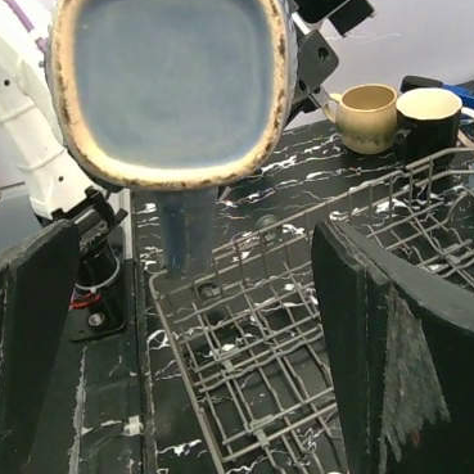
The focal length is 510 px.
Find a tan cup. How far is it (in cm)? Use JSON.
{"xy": [364, 117], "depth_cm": 74.4}
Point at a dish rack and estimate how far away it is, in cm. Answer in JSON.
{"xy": [240, 320], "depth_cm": 58.9}
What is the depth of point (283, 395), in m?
0.504
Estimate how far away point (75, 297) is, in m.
0.658
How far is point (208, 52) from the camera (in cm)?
9.5
